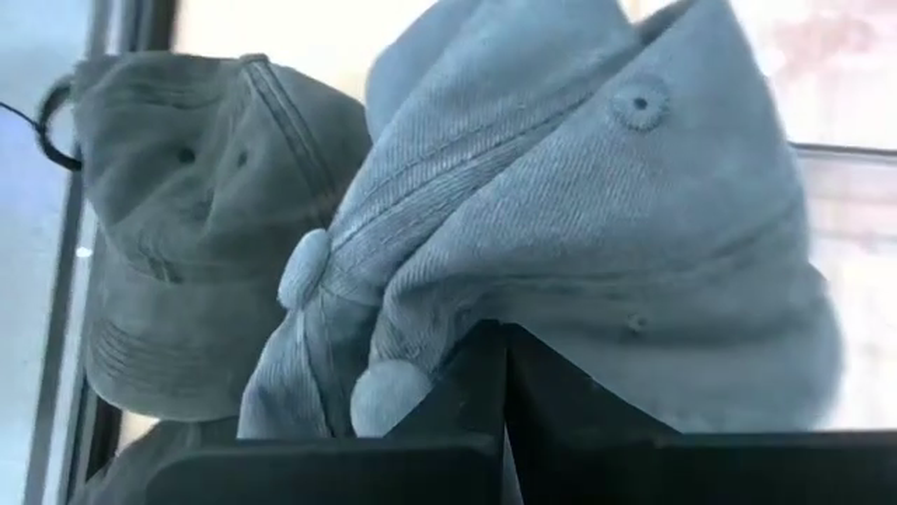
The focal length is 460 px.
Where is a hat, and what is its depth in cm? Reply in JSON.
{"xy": [226, 142], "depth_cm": 23.3}
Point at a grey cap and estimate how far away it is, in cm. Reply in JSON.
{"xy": [575, 205], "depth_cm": 8.5}
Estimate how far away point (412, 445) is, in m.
0.035
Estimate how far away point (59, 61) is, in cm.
145.4
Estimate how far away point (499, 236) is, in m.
0.088
